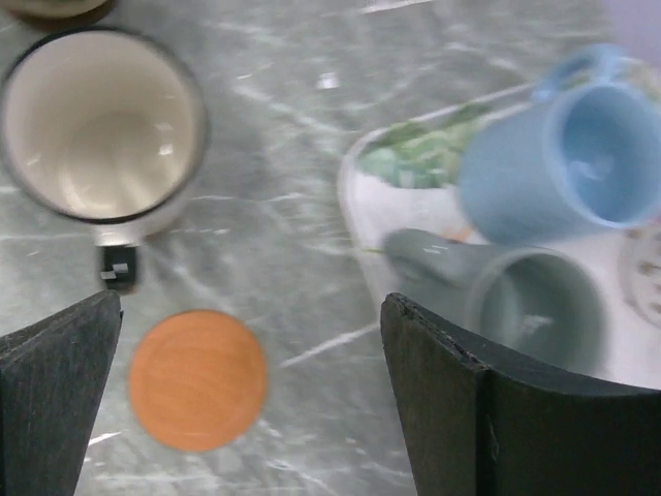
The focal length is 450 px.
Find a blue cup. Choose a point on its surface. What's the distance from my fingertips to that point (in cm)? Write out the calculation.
Where the fingertips would meet: pixel (249, 302), depth: about 14.9 cm
Blue cup: pixel (604, 167), depth: about 31.3 cm
Ahead = object depth - fingertip depth = 31.3 - 14.9 = 16.4 cm
Right of the fingertips: about 24.4 cm
Down from the fingertips: about -7.4 cm
Distance = sqrt(ahead^2 + right^2 + down^2) = sqrt(16.4^2 + 24.4^2 + (-7.4)^2) = 30.3 cm
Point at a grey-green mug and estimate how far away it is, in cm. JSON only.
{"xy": [515, 293], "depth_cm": 31.2}
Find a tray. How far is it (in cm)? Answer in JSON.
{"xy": [395, 198], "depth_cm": 32.9}
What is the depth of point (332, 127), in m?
0.33
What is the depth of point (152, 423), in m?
0.29
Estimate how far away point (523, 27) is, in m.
0.37
